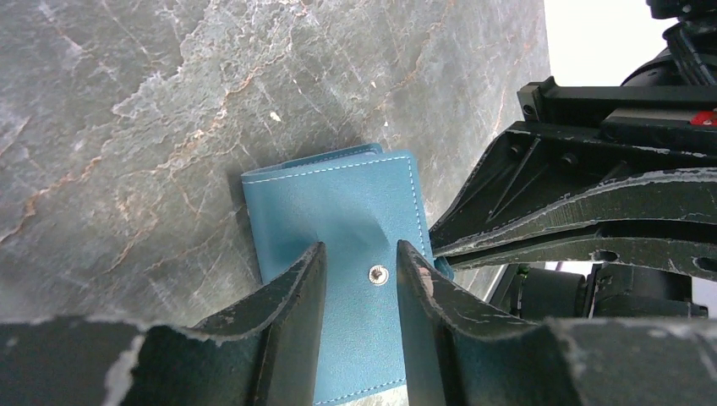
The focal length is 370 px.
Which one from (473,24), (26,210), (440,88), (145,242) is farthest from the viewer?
(473,24)

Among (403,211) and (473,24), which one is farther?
(473,24)

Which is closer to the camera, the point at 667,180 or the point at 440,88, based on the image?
the point at 667,180

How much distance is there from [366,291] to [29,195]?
4.58 inches

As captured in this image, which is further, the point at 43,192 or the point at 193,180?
the point at 193,180

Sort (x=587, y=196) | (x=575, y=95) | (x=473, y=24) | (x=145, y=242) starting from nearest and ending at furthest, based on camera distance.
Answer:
(x=145, y=242) → (x=587, y=196) → (x=575, y=95) → (x=473, y=24)

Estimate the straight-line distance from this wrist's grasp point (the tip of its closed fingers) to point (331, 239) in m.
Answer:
0.012

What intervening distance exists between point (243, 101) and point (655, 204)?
15.9 centimetres

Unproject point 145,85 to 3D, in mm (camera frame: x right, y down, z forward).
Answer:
(-71, -39, 119)

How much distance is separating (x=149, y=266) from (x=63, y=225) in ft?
0.089

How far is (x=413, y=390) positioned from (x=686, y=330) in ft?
0.244

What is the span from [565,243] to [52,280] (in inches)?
7.19

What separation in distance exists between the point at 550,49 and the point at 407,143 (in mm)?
391

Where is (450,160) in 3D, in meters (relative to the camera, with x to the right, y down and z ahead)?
(0.066, -0.034, 0.281)

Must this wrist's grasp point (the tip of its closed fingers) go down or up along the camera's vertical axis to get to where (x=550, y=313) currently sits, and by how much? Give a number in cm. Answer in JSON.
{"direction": "down", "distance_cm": 8.6}

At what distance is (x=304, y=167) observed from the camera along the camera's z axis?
14.4cm

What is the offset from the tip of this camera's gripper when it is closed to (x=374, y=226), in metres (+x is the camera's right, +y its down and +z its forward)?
(0.006, -0.009, 0.005)

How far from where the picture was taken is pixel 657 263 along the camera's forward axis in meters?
0.147

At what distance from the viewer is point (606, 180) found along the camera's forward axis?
0.142 meters

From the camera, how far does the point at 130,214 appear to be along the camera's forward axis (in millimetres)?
116

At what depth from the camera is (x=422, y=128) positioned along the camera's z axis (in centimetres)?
24.9

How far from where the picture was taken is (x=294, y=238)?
145 mm

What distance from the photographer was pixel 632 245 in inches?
5.75

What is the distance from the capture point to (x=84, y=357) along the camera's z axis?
0.031 meters

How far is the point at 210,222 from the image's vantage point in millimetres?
137

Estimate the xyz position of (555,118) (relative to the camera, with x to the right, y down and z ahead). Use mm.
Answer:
(96, -43, 181)

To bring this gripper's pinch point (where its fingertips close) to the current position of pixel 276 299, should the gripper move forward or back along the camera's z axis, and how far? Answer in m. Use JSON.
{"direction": "back", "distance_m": 0.062}
